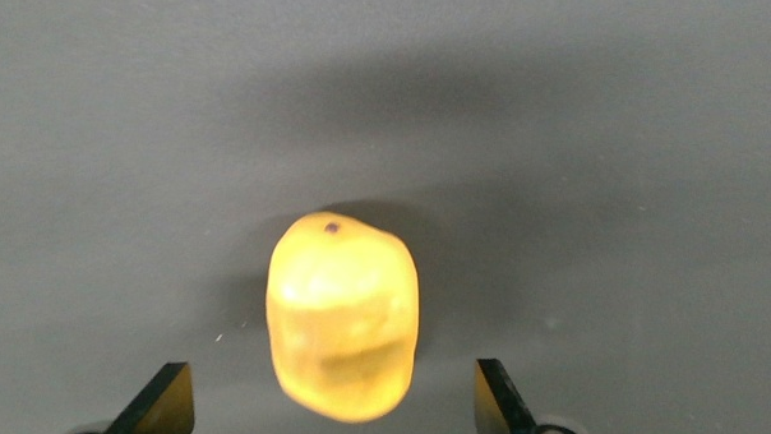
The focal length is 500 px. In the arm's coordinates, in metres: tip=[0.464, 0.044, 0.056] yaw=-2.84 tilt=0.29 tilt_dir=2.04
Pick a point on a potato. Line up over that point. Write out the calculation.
Potato: at (340, 318)
Going straight down, the gripper lands at: (335, 351)
Offset right in the image: about 0.002 m
Offset up in the image: about 0.014 m
Image right, in the arm's axes = (cos(yaw), sin(yaw)) = (cos(-2.84), sin(-2.84)) = (-0.955, -0.297)
Image up, in the arm's axes = (-sin(yaw), cos(yaw)) = (0.297, -0.955)
Move = offset right * image right + offset up * image up = 0.002 * (-0.955, -0.297) + 0.014 * (0.297, -0.955) = (0.002, -0.014) m
Goal = tip + move = (0.464, 0.044) + (0.002, -0.014) = (0.466, 0.030) m
Length of the move = sqrt(0.002^2 + (-0.014)^2) = 0.014 m
Lined up already (within 0.02 m)? 0.014 < 0.02, so yes
